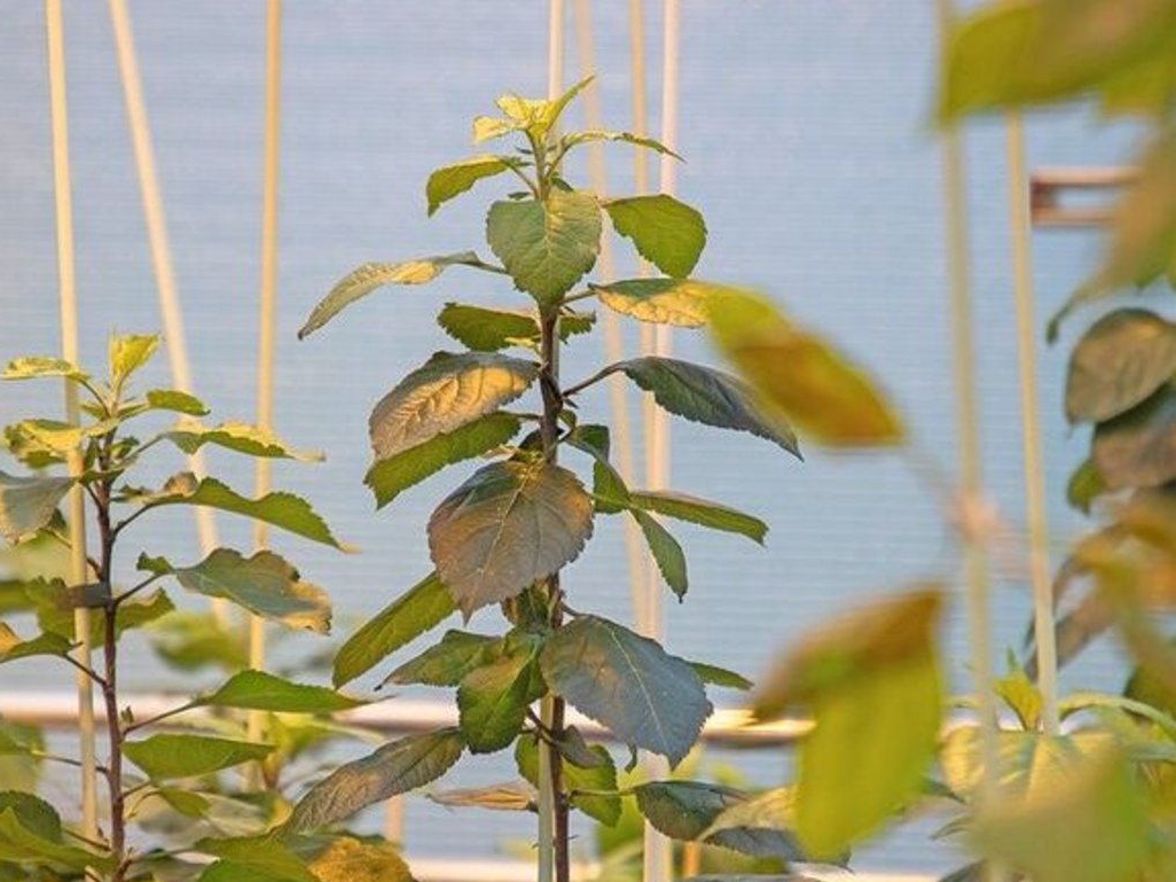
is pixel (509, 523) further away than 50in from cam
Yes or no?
yes
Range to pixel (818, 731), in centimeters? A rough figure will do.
80cm
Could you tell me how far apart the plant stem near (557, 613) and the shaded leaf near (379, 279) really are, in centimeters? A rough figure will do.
19cm
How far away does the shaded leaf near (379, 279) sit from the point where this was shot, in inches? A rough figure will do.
66in
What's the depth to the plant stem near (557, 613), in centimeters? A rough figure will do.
168cm
